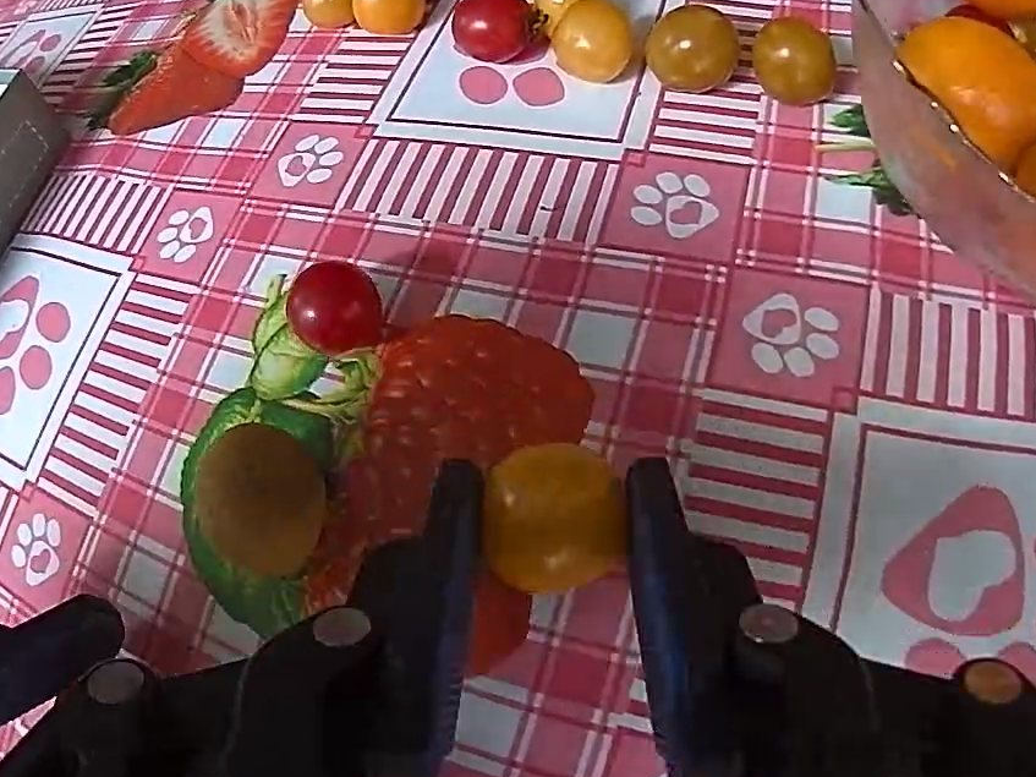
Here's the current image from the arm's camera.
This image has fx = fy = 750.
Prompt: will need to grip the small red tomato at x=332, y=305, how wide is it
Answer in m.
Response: 0.020 meters

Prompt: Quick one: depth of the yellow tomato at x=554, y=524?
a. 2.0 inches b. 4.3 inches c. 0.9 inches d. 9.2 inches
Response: b

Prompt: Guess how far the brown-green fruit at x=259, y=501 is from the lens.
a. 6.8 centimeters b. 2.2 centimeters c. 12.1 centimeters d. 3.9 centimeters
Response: c

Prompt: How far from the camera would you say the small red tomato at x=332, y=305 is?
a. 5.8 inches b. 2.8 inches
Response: a

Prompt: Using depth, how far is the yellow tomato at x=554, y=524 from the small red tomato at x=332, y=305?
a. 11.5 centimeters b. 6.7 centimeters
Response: b

